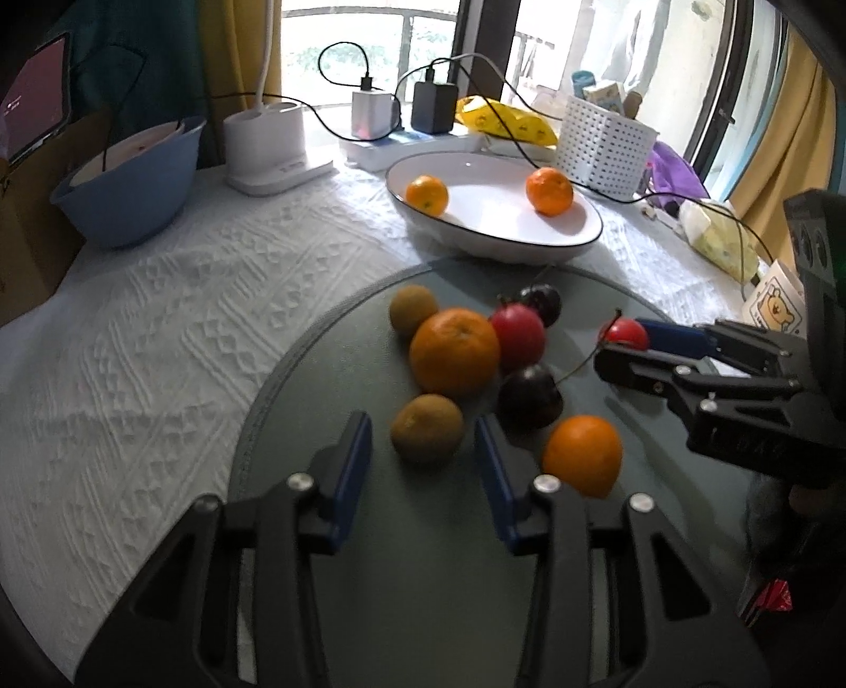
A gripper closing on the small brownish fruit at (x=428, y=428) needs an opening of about 0.028 m.
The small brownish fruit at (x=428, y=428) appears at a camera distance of 0.111 m.
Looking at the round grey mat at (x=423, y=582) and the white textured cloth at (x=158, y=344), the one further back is the white textured cloth.
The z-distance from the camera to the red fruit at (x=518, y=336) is 0.140 m.
